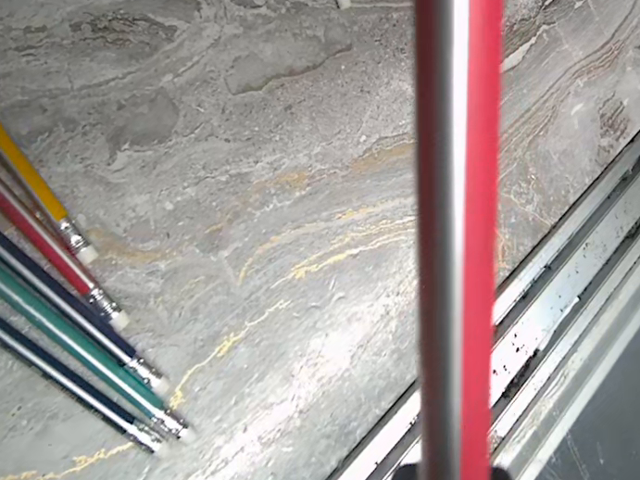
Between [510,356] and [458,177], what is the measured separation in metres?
0.31

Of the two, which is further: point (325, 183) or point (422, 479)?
point (325, 183)

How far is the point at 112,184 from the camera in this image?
11.16 inches

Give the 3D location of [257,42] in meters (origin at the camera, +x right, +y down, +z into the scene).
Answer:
(-0.028, -0.090, 0.306)

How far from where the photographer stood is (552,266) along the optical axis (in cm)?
36.3

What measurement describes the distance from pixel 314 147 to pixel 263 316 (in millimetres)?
79

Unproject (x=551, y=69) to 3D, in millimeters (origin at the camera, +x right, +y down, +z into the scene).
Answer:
(148, -103, 370)

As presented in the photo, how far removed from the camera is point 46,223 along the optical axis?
27.4cm

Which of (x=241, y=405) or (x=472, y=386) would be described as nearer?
(x=472, y=386)

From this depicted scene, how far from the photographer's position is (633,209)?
39.0 centimetres

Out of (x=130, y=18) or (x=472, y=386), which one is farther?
(x=130, y=18)

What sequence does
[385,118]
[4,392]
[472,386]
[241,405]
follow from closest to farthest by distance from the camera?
1. [472,386]
2. [4,392]
3. [241,405]
4. [385,118]

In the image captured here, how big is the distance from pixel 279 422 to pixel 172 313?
2.60 inches

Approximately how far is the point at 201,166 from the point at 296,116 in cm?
5.0

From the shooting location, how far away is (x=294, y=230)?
309 millimetres

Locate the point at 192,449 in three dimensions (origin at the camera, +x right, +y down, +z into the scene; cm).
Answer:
(-4.9, 8.0, 29.0)

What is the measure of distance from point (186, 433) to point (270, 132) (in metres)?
0.13

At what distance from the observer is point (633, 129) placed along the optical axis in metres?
0.40

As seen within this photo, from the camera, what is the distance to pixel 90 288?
27.5cm

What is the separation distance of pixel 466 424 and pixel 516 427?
0.972 feet

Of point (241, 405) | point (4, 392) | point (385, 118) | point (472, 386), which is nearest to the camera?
point (472, 386)

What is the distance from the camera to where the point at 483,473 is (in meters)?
0.08

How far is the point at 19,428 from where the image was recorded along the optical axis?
27.1cm
